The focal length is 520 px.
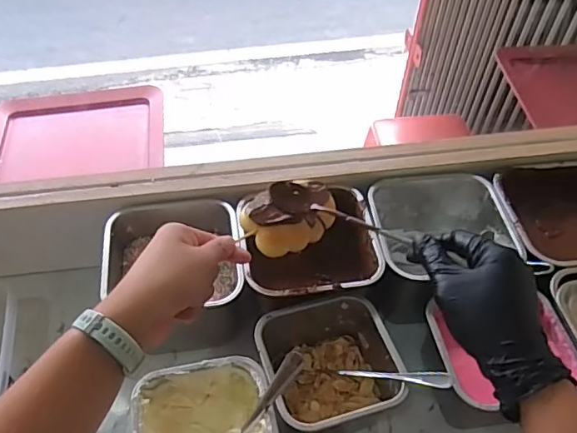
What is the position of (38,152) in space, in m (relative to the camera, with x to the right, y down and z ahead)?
(-0.532, -0.133, 1.073)

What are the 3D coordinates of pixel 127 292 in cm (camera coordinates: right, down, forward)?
(-10.8, 5.1, 33.6)

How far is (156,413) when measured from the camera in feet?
1.476

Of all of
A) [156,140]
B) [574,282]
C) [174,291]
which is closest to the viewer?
[174,291]

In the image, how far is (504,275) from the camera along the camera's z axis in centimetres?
35.8

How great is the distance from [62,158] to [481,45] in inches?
48.11

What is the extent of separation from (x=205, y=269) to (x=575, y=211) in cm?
47.5

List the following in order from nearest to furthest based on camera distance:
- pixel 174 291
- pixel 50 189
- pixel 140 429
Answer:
1. pixel 174 291
2. pixel 140 429
3. pixel 50 189

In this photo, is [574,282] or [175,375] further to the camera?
[574,282]

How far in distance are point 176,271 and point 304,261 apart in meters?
0.240

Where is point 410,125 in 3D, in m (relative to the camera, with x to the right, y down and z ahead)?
(0.333, -0.252, 1.518)

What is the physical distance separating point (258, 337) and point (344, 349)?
0.112 metres

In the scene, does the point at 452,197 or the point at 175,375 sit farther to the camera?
the point at 452,197

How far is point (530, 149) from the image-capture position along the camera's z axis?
62.7 cm

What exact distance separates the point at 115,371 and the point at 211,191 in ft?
0.916

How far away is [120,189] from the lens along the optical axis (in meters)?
0.561

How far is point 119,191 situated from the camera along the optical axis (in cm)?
56.0

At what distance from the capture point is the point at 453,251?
1.297 feet

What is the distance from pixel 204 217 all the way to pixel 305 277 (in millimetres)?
131

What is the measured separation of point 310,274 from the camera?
579mm

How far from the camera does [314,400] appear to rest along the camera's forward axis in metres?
0.504

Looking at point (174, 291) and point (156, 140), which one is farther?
point (156, 140)

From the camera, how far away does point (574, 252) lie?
57.5 centimetres
